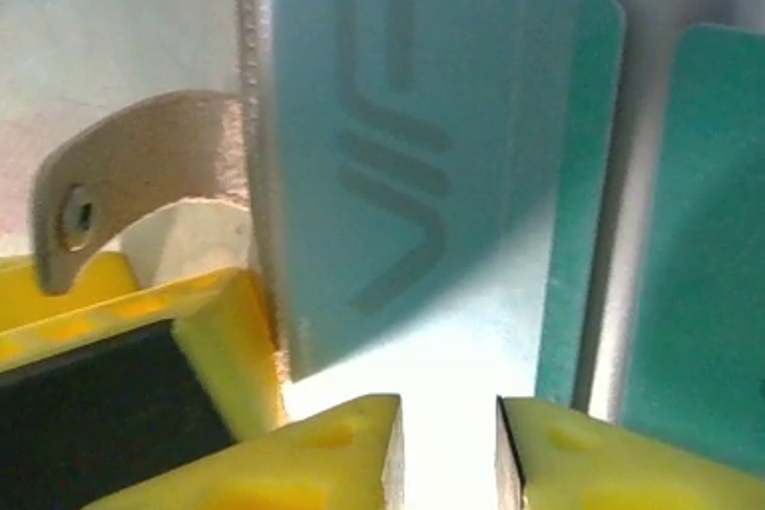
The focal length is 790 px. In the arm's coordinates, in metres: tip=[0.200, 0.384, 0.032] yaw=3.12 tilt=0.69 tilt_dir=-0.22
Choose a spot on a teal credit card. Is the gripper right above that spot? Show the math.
Teal credit card: pixel (441, 88)
Spot straight below the gripper: (544, 356)
Error right in the picture ≈ -0.016 m
Error up in the picture ≈ 0.036 m
Picture right, in the arm's axes = (cos(yaw), sin(yaw)) = (cos(3.12), sin(3.12)) = (-1.000, 0.022)
Picture up, in the arm's axes = (-sin(yaw), cos(yaw)) = (-0.022, -1.000)
Move = error right * picture right + error up * picture up = -0.016 * (-1.000, 0.022) + 0.036 * (-0.022, -1.000) = (0.015, -0.036) m
New position = tip + move = (0.200, 0.384) + (0.015, -0.036) = (0.215, 0.348) m
Distance to move = sqrt(0.015^2 + (-0.036)^2) = 0.039 m
Lined up (within 0.02 m)? 0.039 >= 0.02, so no
